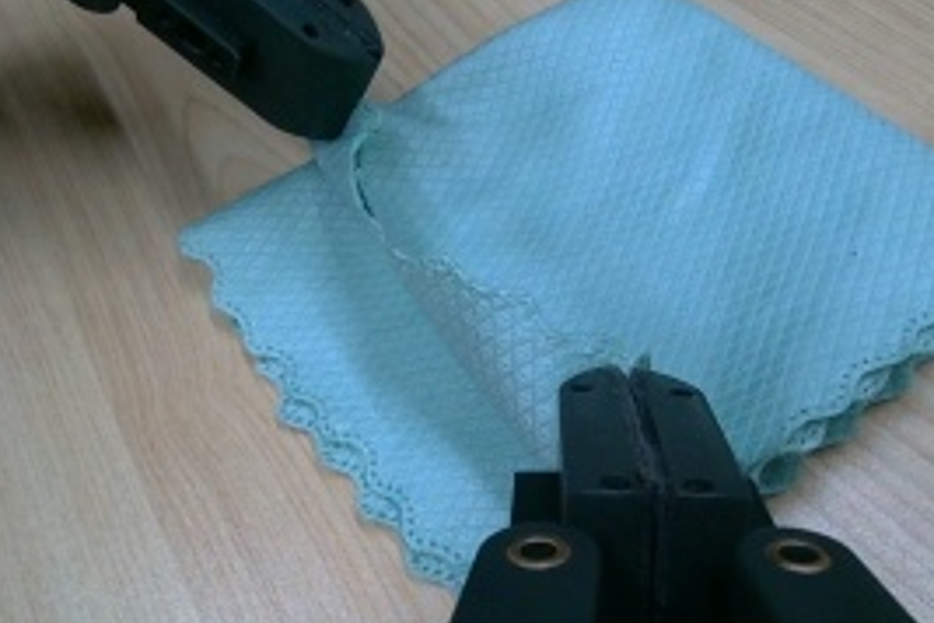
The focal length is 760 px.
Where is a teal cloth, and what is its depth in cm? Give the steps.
Location: (620, 201)
Edges: (335, 464), (851, 103)
Apparent size = √((851 − 335)² + (464 − 103)²) = 630 px
Physical size ≈ 12.2 cm
Distance from the camera = focal length × physical size / apparent size = 760 × 12.2 / 630 = 14.7 cm
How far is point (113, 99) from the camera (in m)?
0.207
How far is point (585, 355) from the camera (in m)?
0.119
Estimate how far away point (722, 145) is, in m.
0.151
